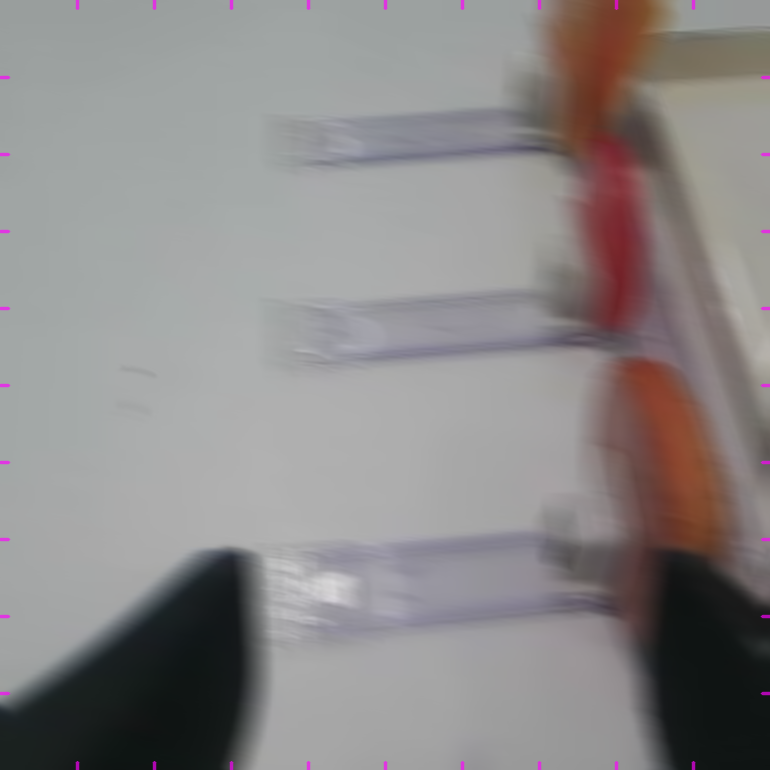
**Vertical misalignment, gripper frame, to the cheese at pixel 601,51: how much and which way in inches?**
up: 2.6

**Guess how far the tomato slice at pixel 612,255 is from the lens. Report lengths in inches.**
14.0

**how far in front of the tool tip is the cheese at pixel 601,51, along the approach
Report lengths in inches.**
13.7

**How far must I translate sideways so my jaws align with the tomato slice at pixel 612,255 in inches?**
right: 2.8

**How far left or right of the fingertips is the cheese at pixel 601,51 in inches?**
right: 3.1

